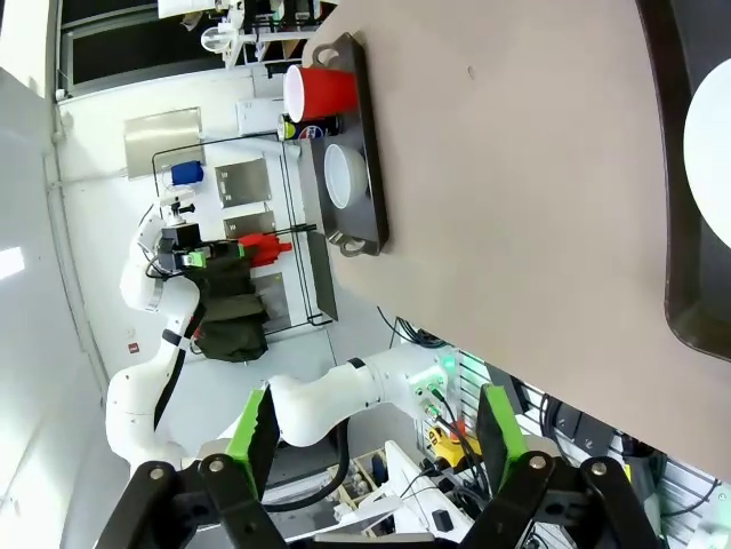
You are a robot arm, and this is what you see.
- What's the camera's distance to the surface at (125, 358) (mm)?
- The camera is 3805 millimetres from the surface at (125, 358).
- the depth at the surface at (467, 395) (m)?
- The depth is 0.841 metres.
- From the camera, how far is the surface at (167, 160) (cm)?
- The depth is 363.0 centimetres.
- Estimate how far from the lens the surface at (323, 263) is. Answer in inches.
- About 163.3 inches.
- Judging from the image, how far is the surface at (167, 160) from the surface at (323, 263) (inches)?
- Roughly 74.8 inches.
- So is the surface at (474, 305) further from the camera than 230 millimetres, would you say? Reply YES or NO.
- YES
